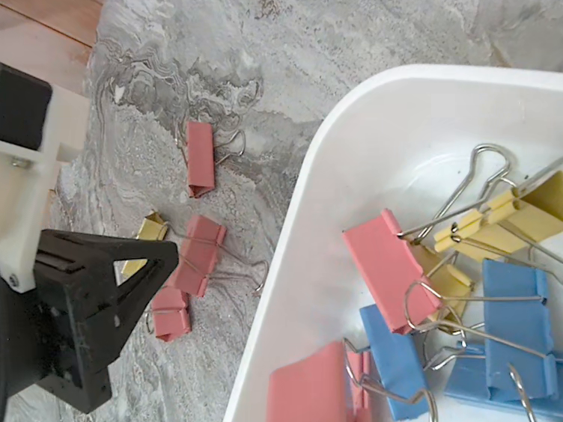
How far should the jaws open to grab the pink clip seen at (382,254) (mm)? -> 26
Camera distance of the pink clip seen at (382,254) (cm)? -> 23.8
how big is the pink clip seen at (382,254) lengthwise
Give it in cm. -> 5.1
